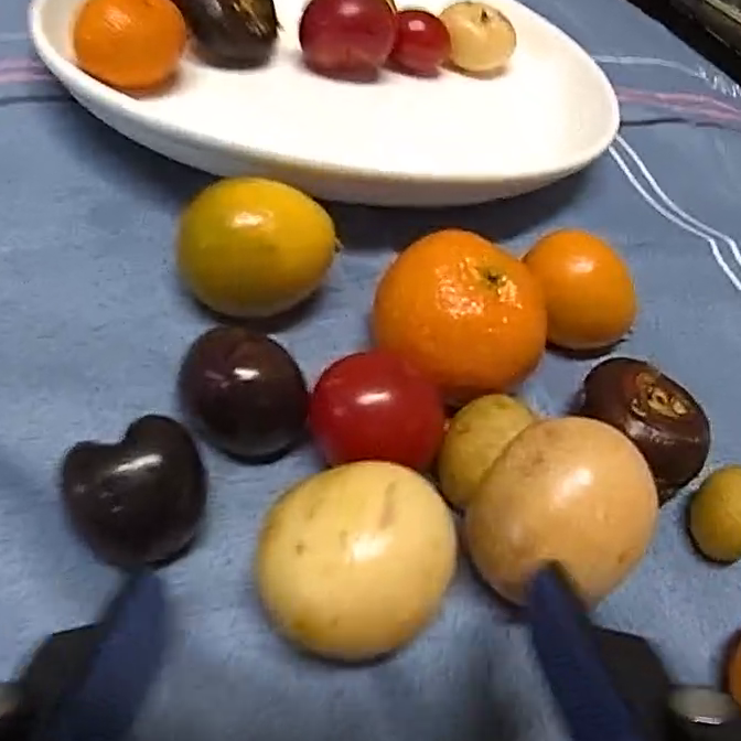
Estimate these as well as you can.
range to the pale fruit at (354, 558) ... 11.5 centimeters
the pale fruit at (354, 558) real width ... 3.9 centimeters
